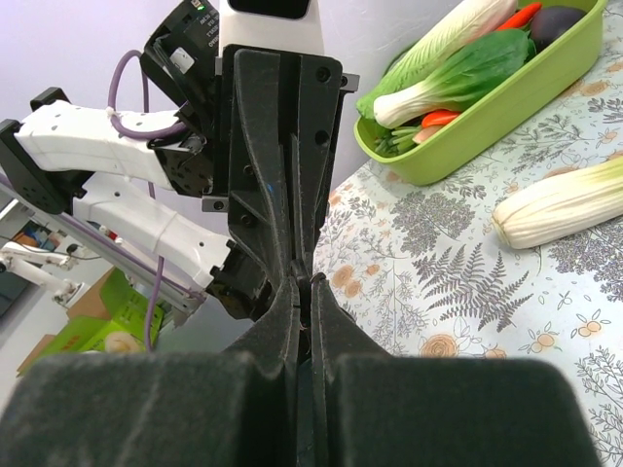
- Camera distance of the point at (510,34), in cm?
- 48.0 centimeters
- Is it the case that the point at (595,125) is closer to the camera than the point at (502,362)?
- no
- The point at (127,402) closer than 1.4 centimeters to the lens?
- no
- What's the range from the camera to the point at (47,169), in cm?
- 41.4 centimeters
- Please verify whether the lens is less than 30 centimeters from the point at (341,233).
- no
- How far from the camera would you say the point at (71,151) is, in cm?
- 38.5 centimeters
